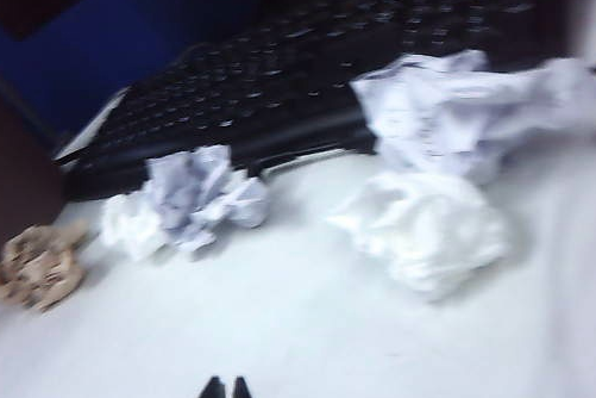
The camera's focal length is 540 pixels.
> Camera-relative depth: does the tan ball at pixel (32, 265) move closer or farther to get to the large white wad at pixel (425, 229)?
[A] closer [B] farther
A
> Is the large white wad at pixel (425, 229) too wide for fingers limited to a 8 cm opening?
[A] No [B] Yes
A
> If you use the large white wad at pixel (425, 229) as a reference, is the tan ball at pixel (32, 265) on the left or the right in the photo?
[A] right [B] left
B
